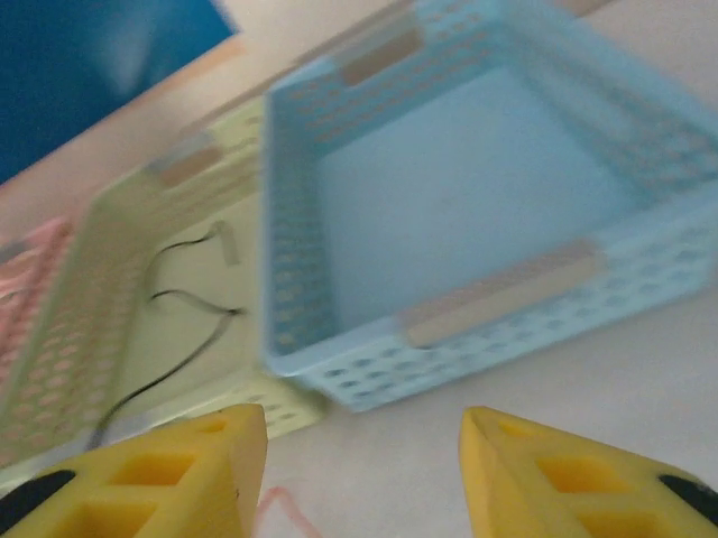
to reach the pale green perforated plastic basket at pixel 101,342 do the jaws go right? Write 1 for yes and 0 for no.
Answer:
0
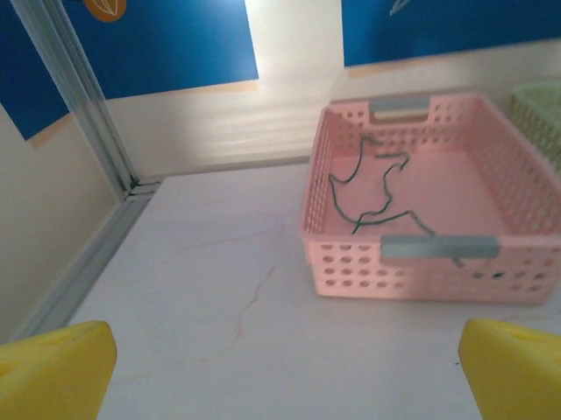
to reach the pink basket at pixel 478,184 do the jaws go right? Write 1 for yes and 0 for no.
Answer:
1
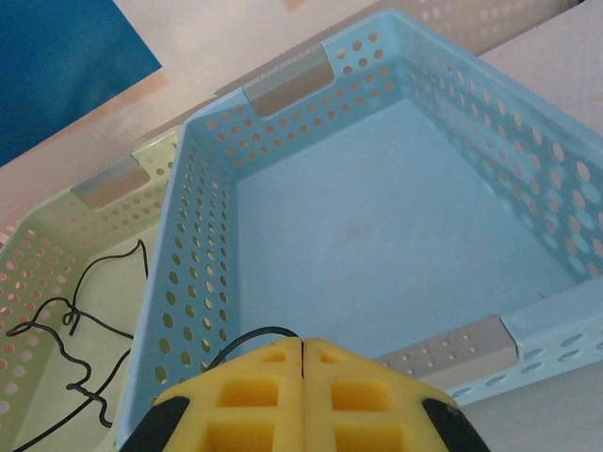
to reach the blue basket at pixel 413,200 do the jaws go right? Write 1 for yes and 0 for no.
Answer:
1
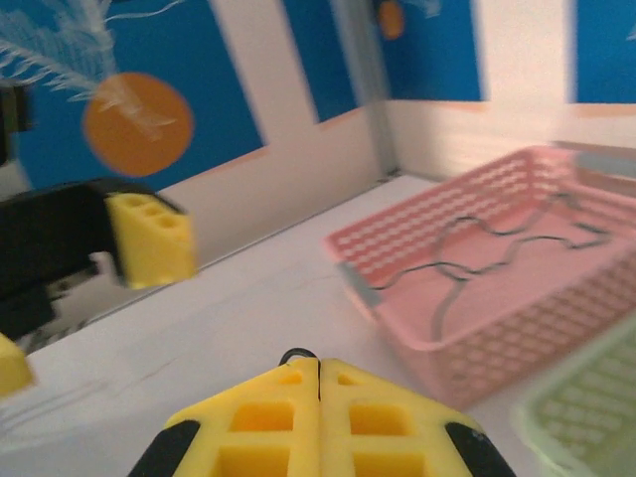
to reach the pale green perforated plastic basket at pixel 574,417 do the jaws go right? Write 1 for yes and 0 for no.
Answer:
1
